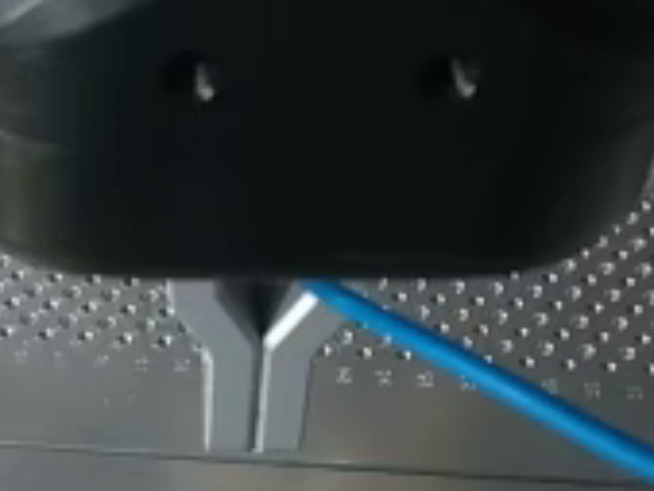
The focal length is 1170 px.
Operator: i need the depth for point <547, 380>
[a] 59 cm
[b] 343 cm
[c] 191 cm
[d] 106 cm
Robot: a
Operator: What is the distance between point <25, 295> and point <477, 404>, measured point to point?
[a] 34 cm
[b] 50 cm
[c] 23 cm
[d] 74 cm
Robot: c
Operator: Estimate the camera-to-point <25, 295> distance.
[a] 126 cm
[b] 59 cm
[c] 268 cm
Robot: b
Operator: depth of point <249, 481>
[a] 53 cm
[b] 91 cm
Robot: a
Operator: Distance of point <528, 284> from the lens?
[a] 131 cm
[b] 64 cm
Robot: b
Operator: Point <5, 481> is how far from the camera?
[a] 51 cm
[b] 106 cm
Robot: a
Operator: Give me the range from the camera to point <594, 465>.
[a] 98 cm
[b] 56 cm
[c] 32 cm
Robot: b
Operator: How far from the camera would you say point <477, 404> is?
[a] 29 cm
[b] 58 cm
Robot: b
